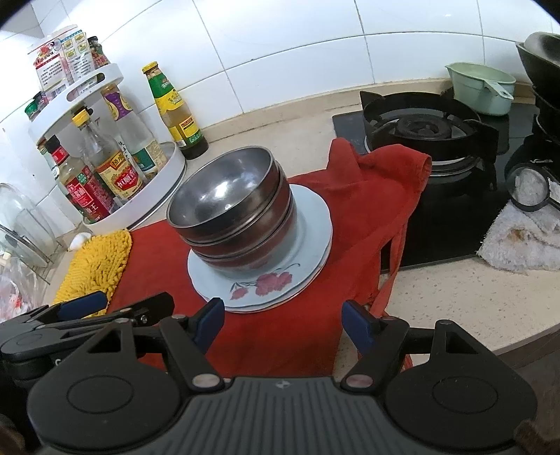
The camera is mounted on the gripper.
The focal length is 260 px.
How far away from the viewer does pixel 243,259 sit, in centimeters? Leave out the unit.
23
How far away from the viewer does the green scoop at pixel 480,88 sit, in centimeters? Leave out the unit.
33
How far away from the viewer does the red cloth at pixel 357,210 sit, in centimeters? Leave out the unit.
29
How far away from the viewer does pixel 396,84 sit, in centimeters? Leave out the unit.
49
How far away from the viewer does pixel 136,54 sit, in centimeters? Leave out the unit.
44
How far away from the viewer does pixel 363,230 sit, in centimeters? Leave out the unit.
27
